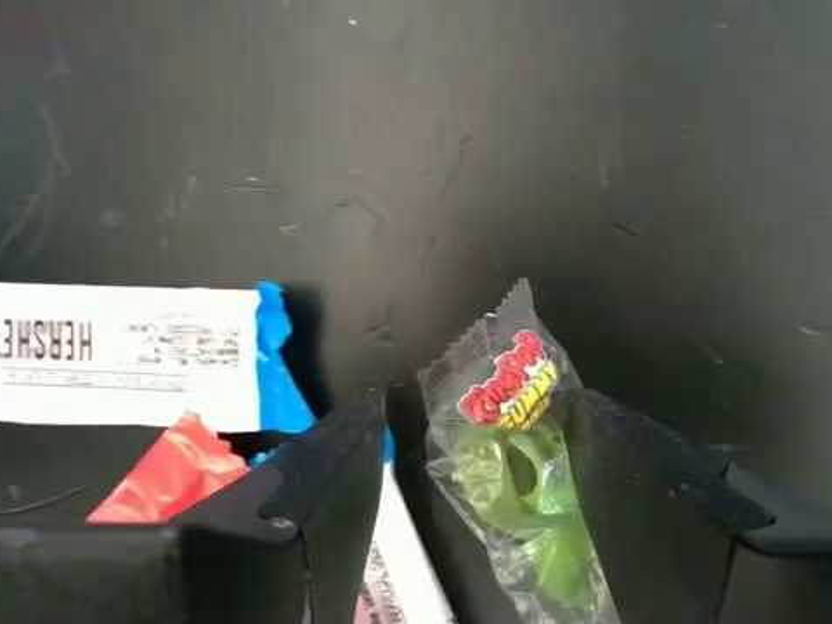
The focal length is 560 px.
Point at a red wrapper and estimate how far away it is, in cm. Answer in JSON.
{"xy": [170, 477], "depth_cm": 12.1}
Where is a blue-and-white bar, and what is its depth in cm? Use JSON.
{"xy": [101, 352], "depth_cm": 12.7}
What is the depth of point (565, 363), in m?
0.116
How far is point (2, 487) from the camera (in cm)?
13.6
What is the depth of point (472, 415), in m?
0.110
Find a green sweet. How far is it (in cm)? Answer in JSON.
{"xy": [517, 468], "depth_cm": 11.0}
